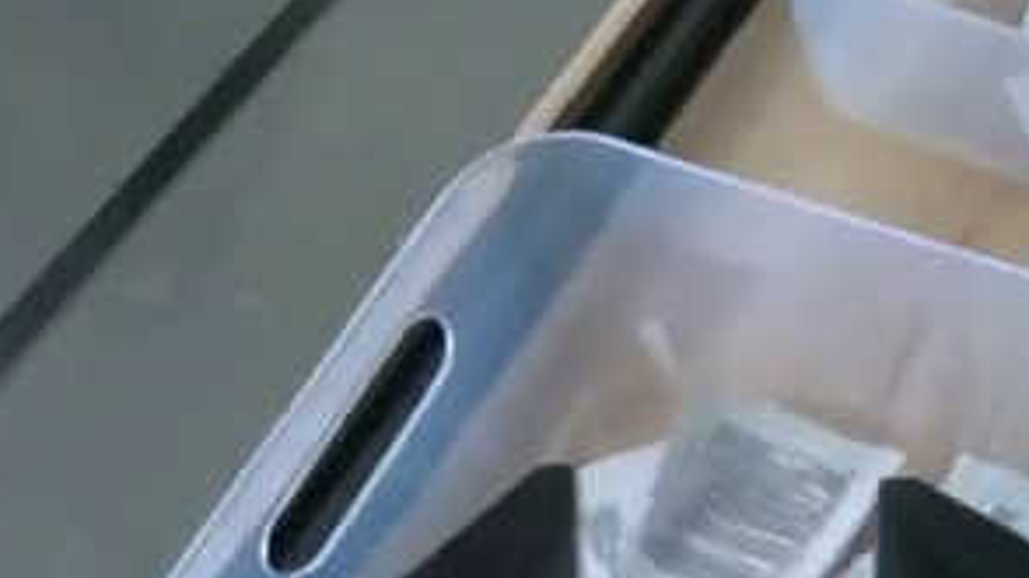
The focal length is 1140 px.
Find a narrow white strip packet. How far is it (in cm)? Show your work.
Pixel: (761, 495)
Edges: (656, 484), (843, 554)
Span in pixels = sqrt((843 - 656)**2 + (554 - 484)**2) = 200 px
True span ~ 4.6 cm
Depth = focal length * true span / span in pixels = 1140 * 4.6 / 200 = 26.2 cm
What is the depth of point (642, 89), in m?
0.311
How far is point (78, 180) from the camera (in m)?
1.572
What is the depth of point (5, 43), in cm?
176.6
